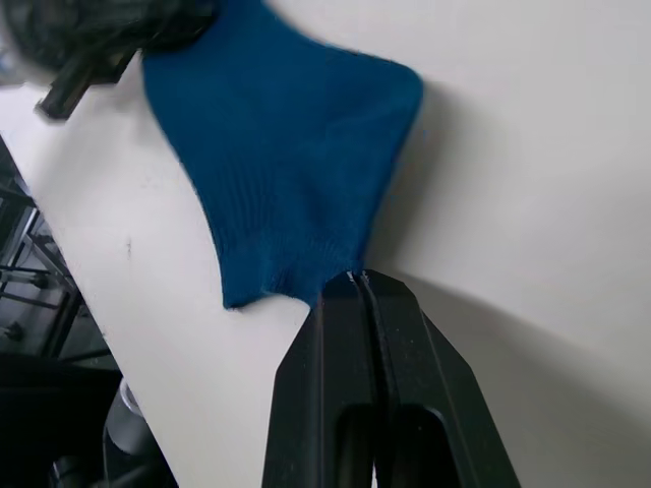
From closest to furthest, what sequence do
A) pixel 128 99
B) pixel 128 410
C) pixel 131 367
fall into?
pixel 131 367, pixel 128 99, pixel 128 410

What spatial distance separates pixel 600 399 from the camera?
0.081m

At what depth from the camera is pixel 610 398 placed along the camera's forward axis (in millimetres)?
80

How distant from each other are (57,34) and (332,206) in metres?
0.195

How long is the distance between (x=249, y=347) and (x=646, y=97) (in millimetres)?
130

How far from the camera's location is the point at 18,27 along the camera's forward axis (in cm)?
20.4

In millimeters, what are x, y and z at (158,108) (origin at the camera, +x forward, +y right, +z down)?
(203, -86, -70)

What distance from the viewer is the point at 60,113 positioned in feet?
0.686

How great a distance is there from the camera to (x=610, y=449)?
3.10 inches

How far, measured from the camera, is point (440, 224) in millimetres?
105

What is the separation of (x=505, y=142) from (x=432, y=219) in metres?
0.027

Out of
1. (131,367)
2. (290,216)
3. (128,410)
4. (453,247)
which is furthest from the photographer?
(128,410)

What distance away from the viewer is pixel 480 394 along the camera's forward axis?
0.062m

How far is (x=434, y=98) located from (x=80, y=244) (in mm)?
236

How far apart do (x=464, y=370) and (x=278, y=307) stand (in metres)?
0.073

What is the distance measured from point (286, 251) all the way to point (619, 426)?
9.1 centimetres

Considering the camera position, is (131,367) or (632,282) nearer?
(632,282)

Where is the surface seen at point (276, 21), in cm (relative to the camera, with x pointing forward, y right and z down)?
(17.5, -2.2, -9.9)

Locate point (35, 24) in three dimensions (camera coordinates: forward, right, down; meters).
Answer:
(0.203, -0.150, -0.114)

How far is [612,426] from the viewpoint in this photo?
7.9 cm

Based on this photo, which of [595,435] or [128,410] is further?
[128,410]

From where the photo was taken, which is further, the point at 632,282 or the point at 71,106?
the point at 71,106

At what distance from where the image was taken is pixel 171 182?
201 mm
